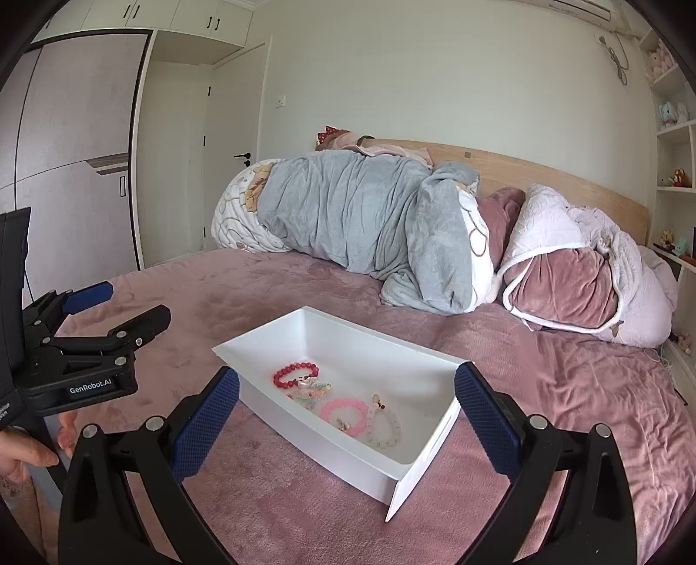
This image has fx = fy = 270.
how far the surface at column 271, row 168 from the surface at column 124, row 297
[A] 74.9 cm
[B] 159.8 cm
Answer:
[A] 74.9 cm
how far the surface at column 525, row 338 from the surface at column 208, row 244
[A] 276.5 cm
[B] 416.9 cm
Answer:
[A] 276.5 cm
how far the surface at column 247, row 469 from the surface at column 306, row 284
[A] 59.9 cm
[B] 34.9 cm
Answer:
[A] 59.9 cm
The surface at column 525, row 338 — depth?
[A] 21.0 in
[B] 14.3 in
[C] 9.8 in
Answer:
[A] 21.0 in
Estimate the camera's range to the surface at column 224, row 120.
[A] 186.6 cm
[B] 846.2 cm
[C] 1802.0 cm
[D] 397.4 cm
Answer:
[A] 186.6 cm
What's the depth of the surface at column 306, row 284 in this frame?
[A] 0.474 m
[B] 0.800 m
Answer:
[B] 0.800 m
